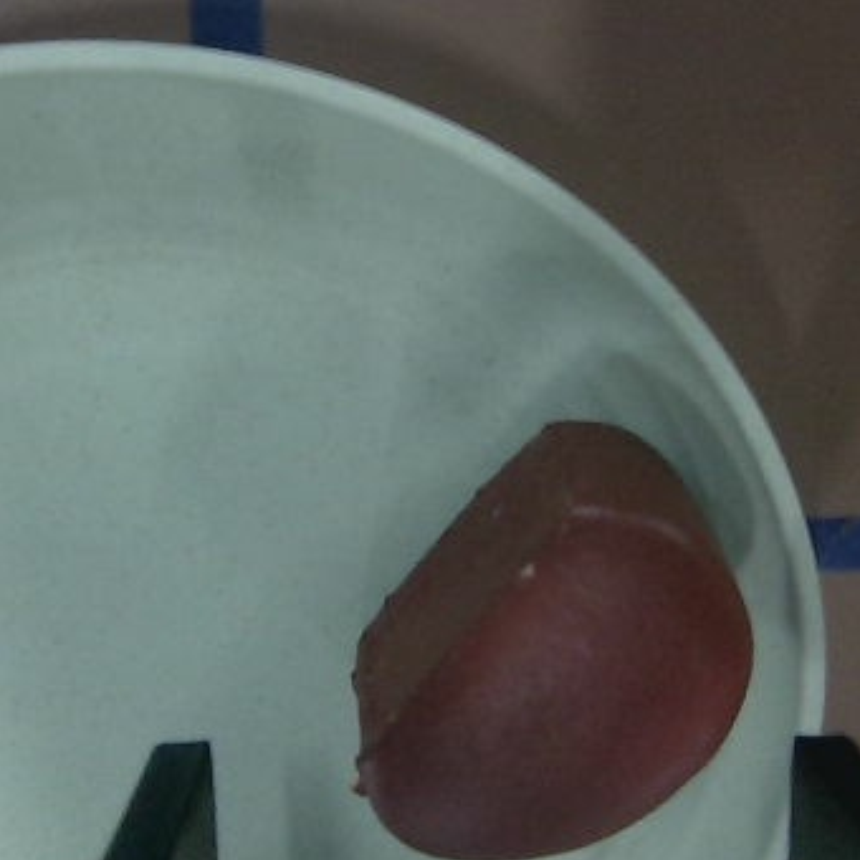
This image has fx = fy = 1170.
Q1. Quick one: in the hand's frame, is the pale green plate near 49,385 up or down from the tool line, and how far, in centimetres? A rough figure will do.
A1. up 5 cm

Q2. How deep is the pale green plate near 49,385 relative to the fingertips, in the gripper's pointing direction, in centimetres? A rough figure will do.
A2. approximately 2 cm

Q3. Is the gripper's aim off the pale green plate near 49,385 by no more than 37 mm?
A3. no

